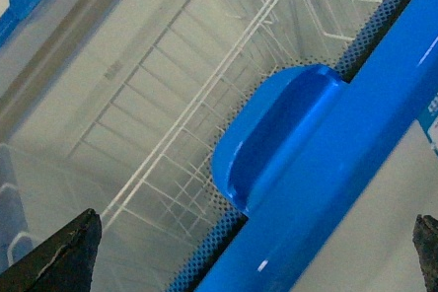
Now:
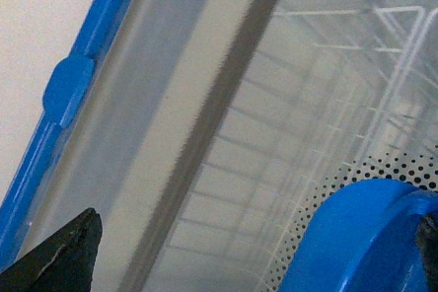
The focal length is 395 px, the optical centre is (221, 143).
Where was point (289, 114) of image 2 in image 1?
[199, 66]
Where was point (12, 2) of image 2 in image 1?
out of view
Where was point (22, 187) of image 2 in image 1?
out of view
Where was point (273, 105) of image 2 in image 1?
[188, 54]
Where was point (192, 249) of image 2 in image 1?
[102, 149]
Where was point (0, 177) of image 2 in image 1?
out of view
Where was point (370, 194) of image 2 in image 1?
moved
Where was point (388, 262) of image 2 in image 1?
moved
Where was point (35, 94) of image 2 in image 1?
out of view
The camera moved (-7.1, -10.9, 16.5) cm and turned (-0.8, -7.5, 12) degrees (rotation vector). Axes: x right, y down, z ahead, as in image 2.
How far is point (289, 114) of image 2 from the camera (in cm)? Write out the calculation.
Match in image 1: (199, 66)
Lens distortion: small
Corrected for the turn = (199, 66) rotated by (0.8, 7.5, -12) degrees = (234, 61)
Disparity in x = 234 - 289 = -55 px
Pixels from centre = 234 - 221 = 13 px
Depth = (focal length * move right - pixels from centre * move ahead) / disparity = (395 * (-7.1) - 13 * 16.5) / (-55) = (-2804.5 - 214.5) / (-55) = -3019 / (-55) = 54.9 cm
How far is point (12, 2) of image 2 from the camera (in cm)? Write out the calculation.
Match in image 1: out of view, so can't triangulate
Estimated depth ~ 42.4 cm
